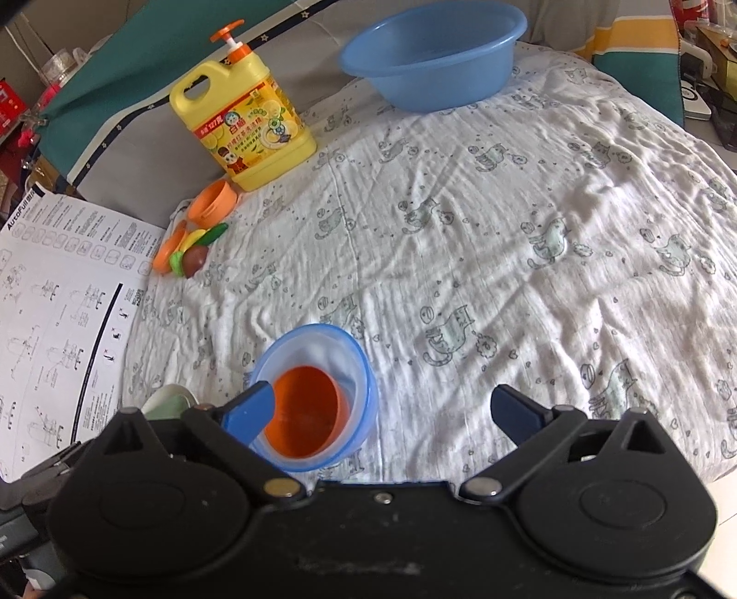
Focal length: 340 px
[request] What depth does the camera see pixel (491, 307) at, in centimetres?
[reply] 24.0 cm
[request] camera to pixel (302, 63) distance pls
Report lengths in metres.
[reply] 0.495 m
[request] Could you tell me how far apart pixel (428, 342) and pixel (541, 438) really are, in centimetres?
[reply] 17.8 cm
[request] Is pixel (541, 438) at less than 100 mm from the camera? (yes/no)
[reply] Yes
